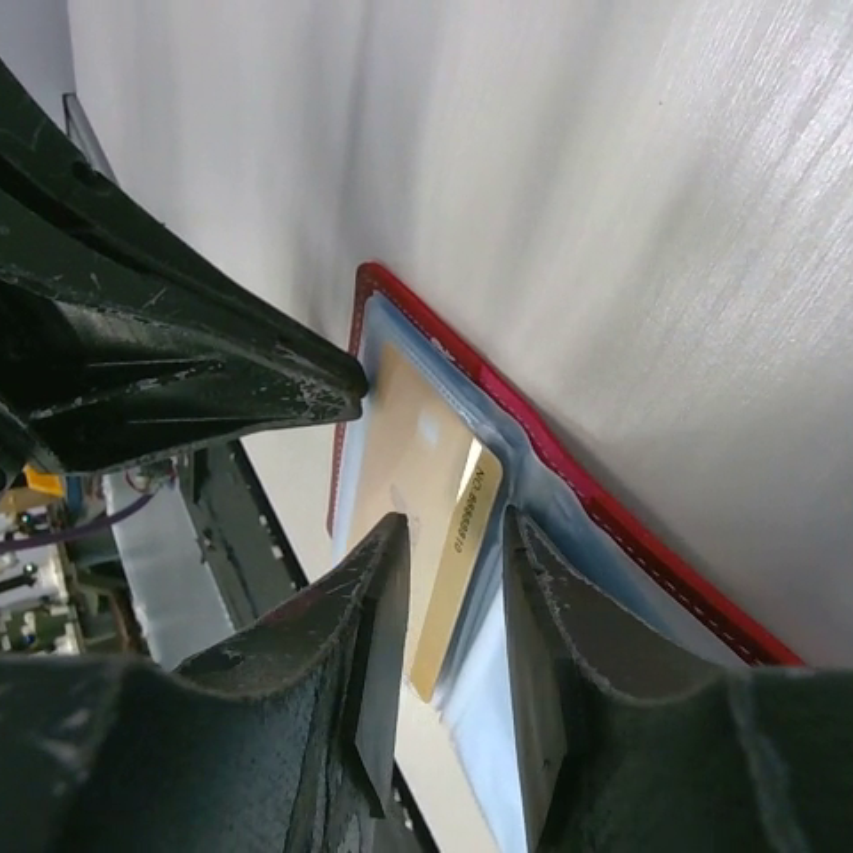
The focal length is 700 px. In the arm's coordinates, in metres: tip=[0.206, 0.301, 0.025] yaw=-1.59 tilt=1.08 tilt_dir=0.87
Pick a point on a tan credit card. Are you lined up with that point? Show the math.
Tan credit card: at (425, 470)
Where the gripper would land if it went straight down: (484, 519)
Error right in the image ≈ -0.024 m
Error up in the image ≈ 0.005 m
Image right, in the arm's axes = (cos(yaw), sin(yaw)) = (cos(-1.59), sin(-1.59)) = (-0.019, -1.000)
Image up, in the arm's axes = (-sin(yaw), cos(yaw)) = (1.000, -0.019)
Move = error right * image right + error up * image up = -0.024 * (-0.019, -1.000) + 0.005 * (1.000, -0.019) = (0.005, 0.024) m
New position = tip + move = (0.206, 0.301) + (0.005, 0.024) = (0.211, 0.325) m
Length of the move = sqrt(0.005^2 + 0.024^2) = 0.025 m
Lined up (within 0.02 m)? 0.025 >= 0.02, so no
